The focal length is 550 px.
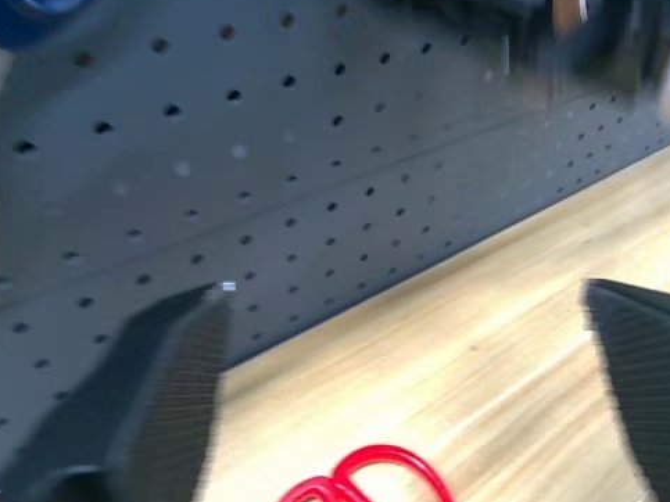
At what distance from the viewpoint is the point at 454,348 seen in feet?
1.037

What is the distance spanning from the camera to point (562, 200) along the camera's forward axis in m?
0.422

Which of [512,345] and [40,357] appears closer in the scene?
[40,357]

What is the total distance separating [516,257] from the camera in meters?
0.374

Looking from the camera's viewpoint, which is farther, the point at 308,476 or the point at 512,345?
the point at 512,345

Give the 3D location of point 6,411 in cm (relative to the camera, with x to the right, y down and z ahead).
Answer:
(-14.9, 7.3, 25.3)

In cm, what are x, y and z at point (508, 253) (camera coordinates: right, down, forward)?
(12.1, 0.1, 37.6)

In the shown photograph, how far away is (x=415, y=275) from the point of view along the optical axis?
0.376m

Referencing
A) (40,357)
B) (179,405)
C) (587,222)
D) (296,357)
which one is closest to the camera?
(179,405)

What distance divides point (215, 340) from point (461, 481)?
21.0 centimetres

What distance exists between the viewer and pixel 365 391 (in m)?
0.296

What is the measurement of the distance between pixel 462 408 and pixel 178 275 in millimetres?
162

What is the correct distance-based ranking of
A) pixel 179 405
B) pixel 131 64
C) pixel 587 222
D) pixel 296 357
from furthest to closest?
pixel 587 222 → pixel 296 357 → pixel 131 64 → pixel 179 405

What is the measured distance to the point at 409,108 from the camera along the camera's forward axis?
0.278m

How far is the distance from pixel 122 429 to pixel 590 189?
445mm

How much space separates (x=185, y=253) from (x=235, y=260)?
30 mm

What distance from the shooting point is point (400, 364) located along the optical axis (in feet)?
1.010

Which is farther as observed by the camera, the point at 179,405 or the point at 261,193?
the point at 261,193

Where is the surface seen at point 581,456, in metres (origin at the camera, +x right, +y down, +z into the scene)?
(0.125, 0.105, 0.269)

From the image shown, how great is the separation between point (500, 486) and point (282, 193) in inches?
6.95

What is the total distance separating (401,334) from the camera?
1.057 ft

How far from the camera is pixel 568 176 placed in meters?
0.431

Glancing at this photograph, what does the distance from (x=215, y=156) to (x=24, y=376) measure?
13.1cm
